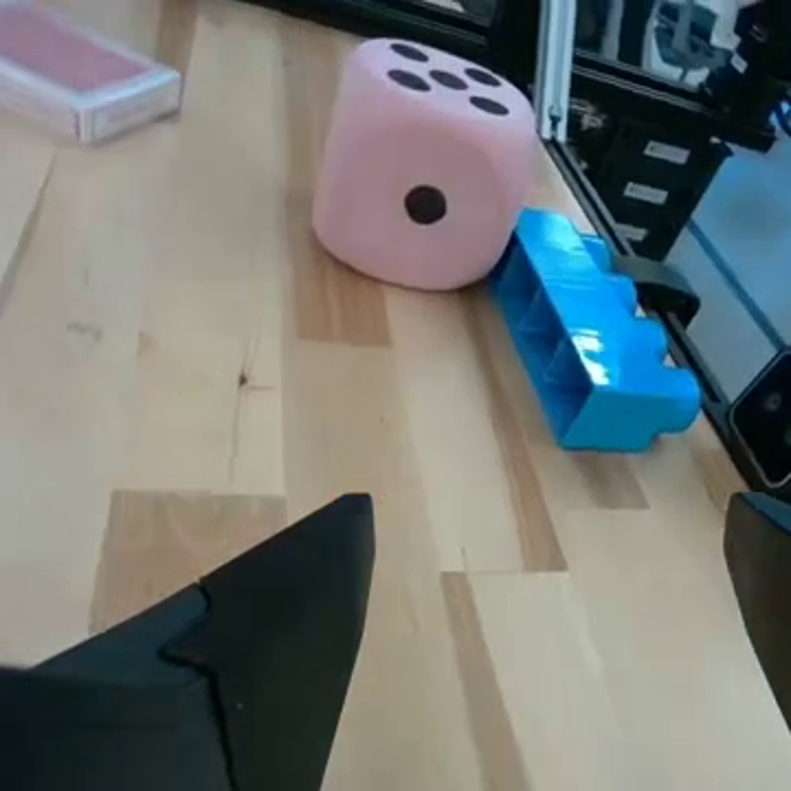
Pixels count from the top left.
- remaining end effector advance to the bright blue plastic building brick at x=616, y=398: 14.7 cm
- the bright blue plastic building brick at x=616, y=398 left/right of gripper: right
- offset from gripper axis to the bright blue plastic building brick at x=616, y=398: right: 3.3 cm, down: 3.2 cm
